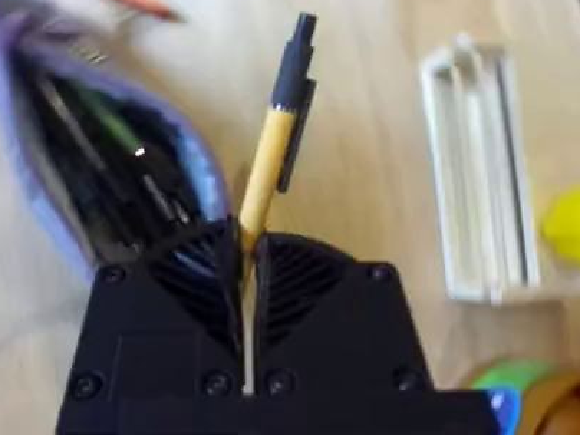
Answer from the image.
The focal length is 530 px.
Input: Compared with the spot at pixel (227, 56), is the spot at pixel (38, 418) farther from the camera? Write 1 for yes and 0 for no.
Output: 0
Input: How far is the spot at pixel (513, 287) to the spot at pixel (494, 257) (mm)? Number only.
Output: 28
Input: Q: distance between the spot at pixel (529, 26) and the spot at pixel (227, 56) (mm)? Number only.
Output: 272
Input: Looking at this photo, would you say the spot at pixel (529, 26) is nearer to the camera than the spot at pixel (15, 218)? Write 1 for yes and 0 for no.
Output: 0
